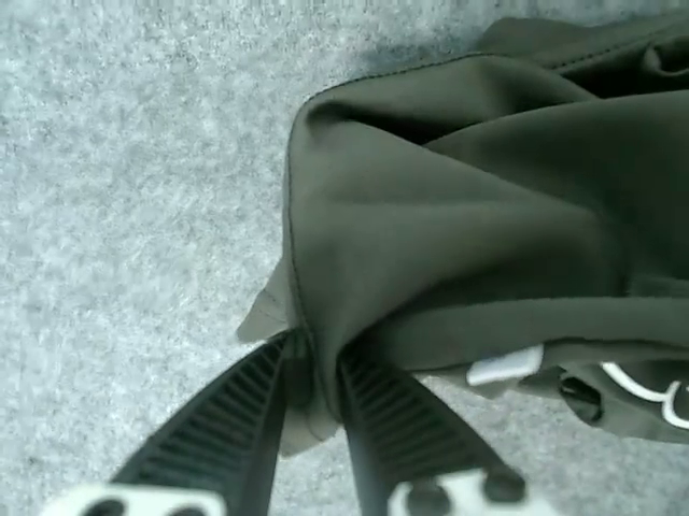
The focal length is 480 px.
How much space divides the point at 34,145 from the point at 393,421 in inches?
7.20

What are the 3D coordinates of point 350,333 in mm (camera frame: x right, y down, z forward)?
(2, 19, 124)

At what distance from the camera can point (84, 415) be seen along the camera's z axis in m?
0.228

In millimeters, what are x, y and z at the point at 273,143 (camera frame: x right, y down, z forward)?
(-26, -44, 186)

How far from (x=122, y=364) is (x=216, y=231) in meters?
0.078

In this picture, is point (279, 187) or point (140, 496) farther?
point (279, 187)

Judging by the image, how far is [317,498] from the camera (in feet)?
0.751

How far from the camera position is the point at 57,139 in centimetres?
19.3

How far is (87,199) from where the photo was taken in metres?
0.199

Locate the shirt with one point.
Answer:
(451, 226)

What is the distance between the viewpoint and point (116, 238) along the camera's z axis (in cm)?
20.2

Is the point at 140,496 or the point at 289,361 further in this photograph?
the point at 289,361

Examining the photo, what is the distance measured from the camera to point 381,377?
4.34 inches

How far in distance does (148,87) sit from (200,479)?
0.153 m

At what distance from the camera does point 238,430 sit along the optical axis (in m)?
0.093

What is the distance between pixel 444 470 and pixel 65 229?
18.6 cm

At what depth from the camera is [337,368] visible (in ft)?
0.399

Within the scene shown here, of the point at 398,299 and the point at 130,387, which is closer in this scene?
the point at 398,299
